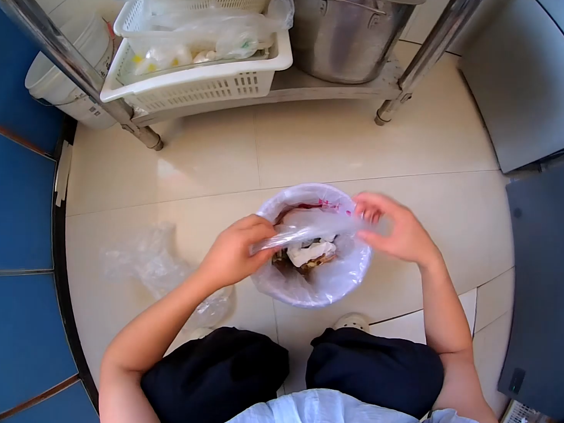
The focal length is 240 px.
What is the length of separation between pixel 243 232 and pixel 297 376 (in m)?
0.50

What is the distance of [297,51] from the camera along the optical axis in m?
0.44

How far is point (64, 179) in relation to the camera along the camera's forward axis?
57.6 centimetres

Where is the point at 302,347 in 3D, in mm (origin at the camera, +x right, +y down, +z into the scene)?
(56, 363, 554)

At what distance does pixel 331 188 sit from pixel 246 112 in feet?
1.29

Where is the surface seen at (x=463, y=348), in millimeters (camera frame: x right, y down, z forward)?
(281, 211, 233)

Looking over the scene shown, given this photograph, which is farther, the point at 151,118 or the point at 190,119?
the point at 190,119

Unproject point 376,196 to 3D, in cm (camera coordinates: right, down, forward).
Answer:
(12.5, -1.9, 29.4)

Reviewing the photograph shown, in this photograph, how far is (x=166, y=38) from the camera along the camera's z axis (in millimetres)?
282

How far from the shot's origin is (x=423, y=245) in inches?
10.96

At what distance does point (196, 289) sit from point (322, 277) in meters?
0.24

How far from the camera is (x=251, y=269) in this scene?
0.31m

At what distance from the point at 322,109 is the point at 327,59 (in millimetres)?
237

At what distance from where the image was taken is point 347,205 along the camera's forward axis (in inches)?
16.16

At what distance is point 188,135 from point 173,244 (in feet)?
1.08

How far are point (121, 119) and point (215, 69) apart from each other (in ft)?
0.96

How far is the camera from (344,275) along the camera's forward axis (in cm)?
40.2

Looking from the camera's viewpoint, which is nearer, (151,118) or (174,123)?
(151,118)

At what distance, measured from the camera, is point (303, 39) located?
0.41m

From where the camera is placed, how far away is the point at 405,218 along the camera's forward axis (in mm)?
283
